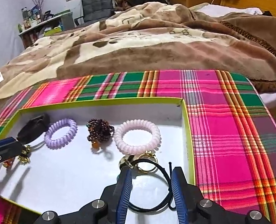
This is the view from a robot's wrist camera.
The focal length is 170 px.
Of the spot at (x=199, y=174) and the spot at (x=18, y=133), the more remote from the camera is the spot at (x=18, y=133).
The camera depth at the spot at (x=95, y=114) is 9 inches.
Weighing the spot at (x=79, y=200) against the spot at (x=56, y=85) for camera distance, the nearer is the spot at (x=79, y=200).
The distance separating the spot at (x=79, y=200) and the spot at (x=95, y=114) is roughly 5 inches.
